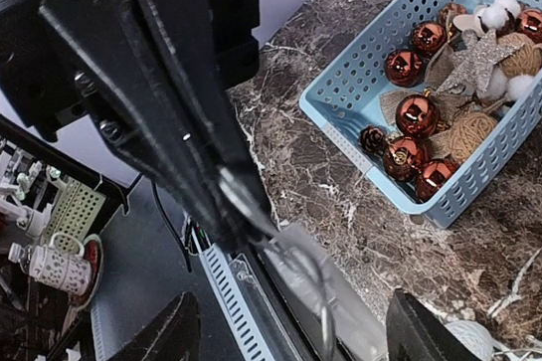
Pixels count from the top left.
- If the gripper pulled the glittery beige star sideways toward itself, which way would the glittery beige star slide, left or right, from the camera's view?
= left
- If I tell the robot to shift its gripper rightward in the camera frame, will that help it reach the glittery beige star?
= yes
